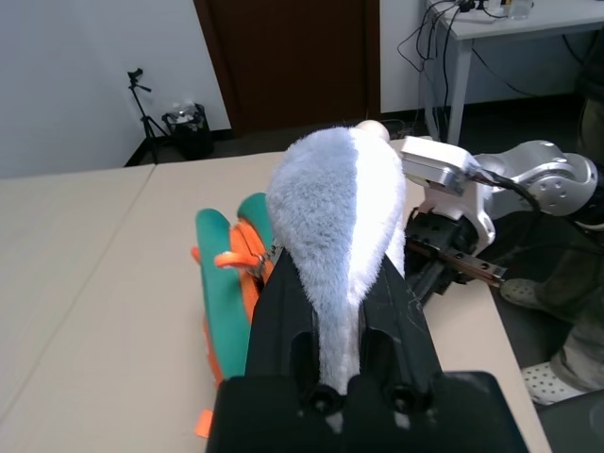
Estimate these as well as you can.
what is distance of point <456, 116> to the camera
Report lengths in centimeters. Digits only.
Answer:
160.1
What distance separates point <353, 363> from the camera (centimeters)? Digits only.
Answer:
8.5
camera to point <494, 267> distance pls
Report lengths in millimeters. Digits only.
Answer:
264
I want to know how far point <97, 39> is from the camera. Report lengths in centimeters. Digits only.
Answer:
211.4
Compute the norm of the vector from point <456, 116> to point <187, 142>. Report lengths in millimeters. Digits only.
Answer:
1550
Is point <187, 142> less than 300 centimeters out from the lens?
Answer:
Yes.
